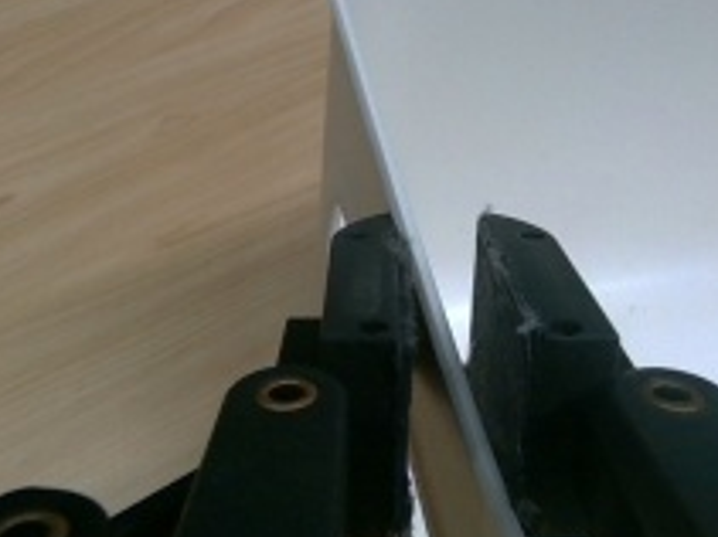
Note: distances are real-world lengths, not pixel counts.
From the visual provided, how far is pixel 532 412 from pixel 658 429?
15 millimetres

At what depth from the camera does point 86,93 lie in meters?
0.333

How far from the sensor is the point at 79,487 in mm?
222

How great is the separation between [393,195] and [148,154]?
224 mm

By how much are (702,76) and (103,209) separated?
0.219 metres

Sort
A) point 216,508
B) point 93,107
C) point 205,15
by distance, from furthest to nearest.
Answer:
point 205,15 > point 93,107 > point 216,508

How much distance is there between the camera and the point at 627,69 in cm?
21.9

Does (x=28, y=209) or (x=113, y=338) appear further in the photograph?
(x=28, y=209)

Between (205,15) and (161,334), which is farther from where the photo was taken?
(205,15)

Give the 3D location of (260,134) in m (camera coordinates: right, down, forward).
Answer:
(-0.043, -0.059, 0.324)

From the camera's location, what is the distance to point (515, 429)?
8.0 cm

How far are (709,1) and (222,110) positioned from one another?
0.203 metres

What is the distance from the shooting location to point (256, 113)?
13.09 inches

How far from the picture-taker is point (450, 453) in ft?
0.289

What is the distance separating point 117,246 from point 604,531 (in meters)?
0.238

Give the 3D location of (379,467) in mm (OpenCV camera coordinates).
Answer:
(2, 21, 79)

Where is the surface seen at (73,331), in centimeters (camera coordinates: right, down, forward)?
(-9.8, 2.1, 25.4)

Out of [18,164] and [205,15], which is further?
[205,15]

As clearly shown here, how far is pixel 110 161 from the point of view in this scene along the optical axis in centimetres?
30.6

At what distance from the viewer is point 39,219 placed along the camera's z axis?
0.285 meters

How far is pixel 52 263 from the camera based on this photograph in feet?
0.892

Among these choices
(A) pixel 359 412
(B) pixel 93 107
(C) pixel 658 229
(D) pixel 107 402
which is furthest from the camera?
(B) pixel 93 107
